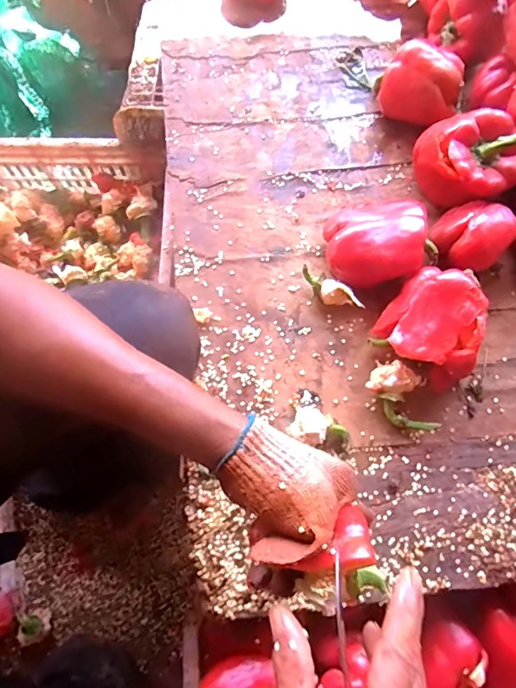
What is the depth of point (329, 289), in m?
0.494
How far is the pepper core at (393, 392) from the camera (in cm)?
46.8
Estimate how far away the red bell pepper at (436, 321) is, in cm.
47.1
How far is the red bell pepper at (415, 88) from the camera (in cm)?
56.9
